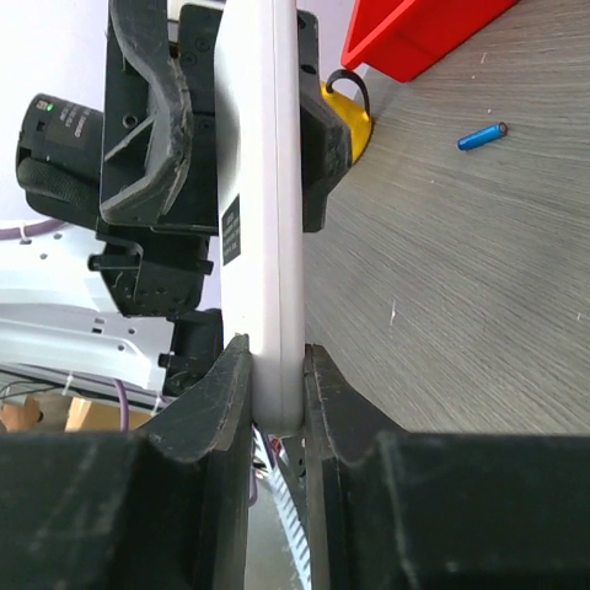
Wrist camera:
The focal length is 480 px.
> Measured only along the gripper's pointing direction, how far away from the fingertips is the black label at pixel column 231, row 220?
[A] 1.3cm
[B] 2.8cm
B
> How far to the side of the end effector does the black label at pixel column 231, row 220 lie?
1.5cm to the left
